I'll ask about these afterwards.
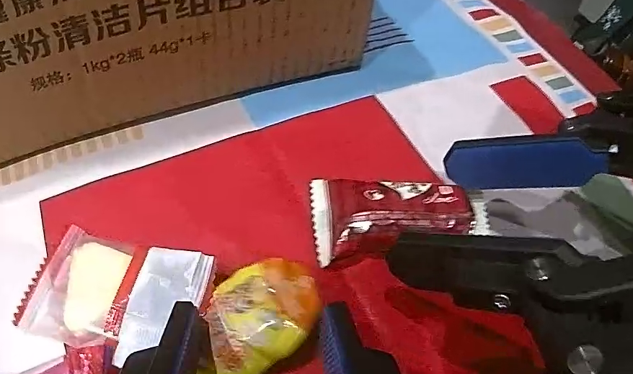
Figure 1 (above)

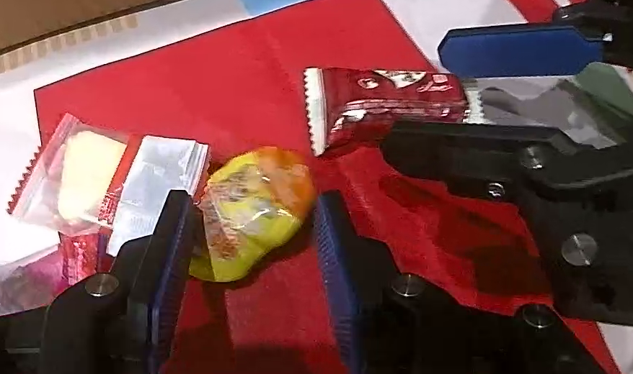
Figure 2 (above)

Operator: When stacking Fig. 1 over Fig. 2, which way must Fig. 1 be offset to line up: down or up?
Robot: Up
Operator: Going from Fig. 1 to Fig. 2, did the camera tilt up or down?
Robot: Down
